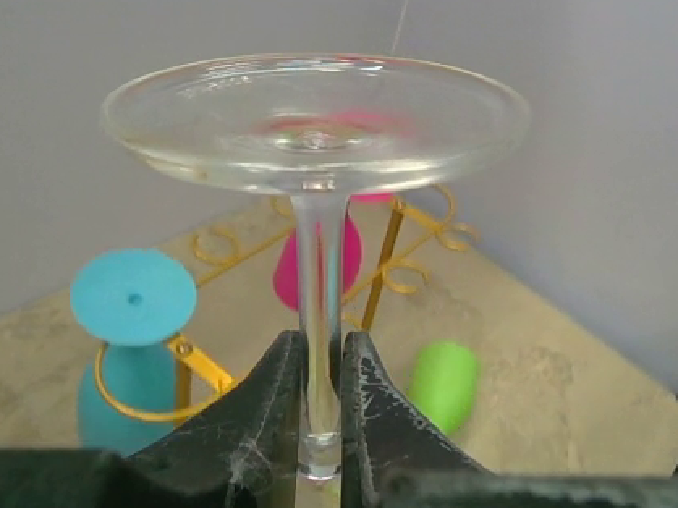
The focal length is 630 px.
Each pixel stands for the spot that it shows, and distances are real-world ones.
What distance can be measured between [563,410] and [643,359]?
8.00 inches

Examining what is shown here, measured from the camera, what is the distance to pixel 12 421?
674 mm

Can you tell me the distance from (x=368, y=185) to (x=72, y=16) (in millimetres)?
617

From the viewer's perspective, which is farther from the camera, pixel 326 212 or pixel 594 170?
pixel 594 170

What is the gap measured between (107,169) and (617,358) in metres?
0.756

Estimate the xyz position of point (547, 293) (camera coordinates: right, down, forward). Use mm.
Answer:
(342, 65, 1020)

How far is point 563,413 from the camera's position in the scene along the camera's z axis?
82.9 centimetres

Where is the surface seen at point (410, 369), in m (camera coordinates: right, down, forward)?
(0.094, 0.152, 0.830)

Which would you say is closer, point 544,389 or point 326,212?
point 326,212

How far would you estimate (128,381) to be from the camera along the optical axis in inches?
17.17

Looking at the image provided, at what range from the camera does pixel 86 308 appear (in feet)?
1.255

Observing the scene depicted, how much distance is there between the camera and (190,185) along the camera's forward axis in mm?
888

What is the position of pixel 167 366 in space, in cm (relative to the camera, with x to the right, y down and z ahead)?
(-12.3, 8.0, 45.8)

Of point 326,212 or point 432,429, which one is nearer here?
point 432,429

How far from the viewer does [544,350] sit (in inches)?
35.56

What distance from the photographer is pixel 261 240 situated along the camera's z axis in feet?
3.115

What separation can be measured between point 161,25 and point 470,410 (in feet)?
1.854

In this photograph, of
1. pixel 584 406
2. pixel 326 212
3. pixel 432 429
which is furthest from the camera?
pixel 584 406

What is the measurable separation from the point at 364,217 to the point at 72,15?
547 mm

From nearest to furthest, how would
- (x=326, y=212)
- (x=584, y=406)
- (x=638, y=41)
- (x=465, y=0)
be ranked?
(x=326, y=212), (x=638, y=41), (x=584, y=406), (x=465, y=0)

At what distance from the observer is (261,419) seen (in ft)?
0.301

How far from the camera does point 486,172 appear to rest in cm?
101.2

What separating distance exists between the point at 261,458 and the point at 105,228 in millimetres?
796
